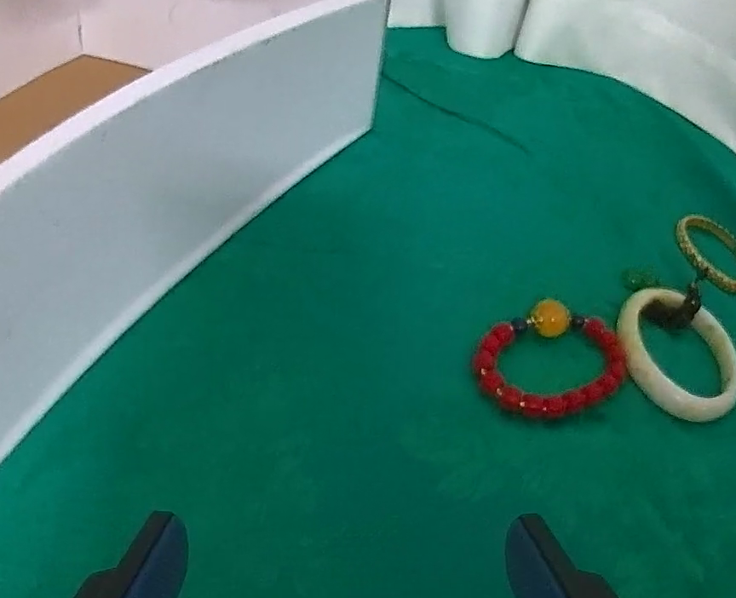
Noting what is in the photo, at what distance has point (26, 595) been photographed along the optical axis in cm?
13.5

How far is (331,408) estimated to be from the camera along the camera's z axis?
0.661 feet

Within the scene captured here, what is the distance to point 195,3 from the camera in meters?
0.316

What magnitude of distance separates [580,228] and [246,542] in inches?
9.87

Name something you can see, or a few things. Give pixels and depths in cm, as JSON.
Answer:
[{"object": "brown floor", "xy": [38, 115], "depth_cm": 33.1}, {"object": "amber bead", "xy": [551, 318], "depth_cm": 23.2}]

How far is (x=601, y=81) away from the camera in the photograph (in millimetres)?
451

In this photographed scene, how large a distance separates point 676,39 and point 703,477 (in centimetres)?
44.4

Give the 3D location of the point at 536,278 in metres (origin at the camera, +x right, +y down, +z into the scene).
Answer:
(0.087, -0.012, 0.263)

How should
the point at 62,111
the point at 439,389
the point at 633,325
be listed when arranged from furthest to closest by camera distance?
the point at 62,111, the point at 633,325, the point at 439,389

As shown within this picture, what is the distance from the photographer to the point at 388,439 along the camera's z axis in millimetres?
195

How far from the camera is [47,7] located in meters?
0.342

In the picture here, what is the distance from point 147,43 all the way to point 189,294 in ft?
0.858

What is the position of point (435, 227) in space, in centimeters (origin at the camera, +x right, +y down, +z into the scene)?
(3.6, -3.9, 27.9)

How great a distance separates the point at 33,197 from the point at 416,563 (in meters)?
0.177

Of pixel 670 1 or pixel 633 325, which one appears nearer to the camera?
pixel 633 325

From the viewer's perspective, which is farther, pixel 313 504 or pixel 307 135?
pixel 307 135

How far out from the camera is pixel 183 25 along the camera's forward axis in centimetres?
33.3

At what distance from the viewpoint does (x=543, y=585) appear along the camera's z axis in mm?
82
